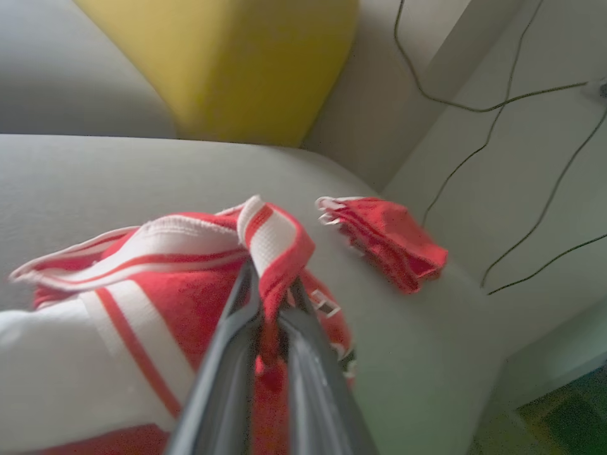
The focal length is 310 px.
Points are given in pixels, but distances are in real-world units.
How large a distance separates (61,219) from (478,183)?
89.1 cm

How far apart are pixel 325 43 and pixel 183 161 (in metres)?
0.389

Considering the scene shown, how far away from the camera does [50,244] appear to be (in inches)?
8.21

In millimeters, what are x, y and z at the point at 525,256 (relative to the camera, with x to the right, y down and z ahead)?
(538, 69, 812)

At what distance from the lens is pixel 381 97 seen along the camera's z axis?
664 millimetres

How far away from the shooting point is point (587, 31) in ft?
2.152

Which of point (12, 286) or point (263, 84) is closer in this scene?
point (12, 286)

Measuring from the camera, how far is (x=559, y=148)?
0.730 m

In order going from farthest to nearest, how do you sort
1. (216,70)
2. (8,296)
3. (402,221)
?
(216,70), (402,221), (8,296)

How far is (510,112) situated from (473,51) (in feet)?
0.558

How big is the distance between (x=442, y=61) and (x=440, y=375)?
594mm

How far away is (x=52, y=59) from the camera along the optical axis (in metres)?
0.468

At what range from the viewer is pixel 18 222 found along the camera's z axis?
0.208 metres

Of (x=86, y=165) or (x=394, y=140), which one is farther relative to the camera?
(x=394, y=140)

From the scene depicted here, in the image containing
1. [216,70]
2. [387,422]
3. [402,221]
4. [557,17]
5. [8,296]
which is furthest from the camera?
[557,17]

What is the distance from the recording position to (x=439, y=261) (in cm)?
37.3

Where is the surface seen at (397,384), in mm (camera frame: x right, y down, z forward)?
(84, 142, 294)

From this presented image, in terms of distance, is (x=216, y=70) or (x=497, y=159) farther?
(x=497, y=159)

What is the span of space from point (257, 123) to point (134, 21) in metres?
0.374

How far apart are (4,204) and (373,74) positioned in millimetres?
663

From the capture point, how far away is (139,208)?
28.0 cm

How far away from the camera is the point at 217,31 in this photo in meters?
0.495

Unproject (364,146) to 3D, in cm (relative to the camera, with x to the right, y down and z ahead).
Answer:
(13.4, -18.2, 70.6)
